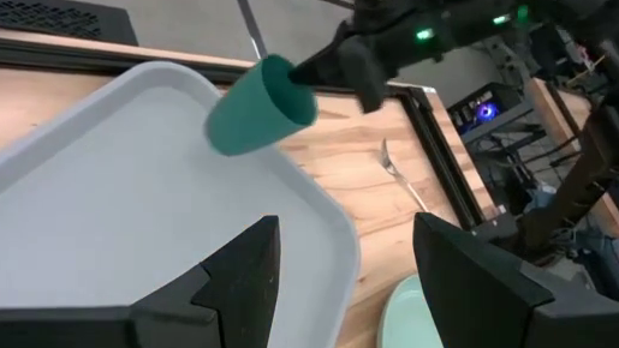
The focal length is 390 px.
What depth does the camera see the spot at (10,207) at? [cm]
31.3 centimeters

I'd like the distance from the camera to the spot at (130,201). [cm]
37.6 centimeters

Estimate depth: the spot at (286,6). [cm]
240.9 centimeters

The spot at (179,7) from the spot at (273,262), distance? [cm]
196.2 centimeters

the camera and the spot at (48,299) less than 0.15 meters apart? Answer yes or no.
no

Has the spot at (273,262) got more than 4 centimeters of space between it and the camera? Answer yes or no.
yes

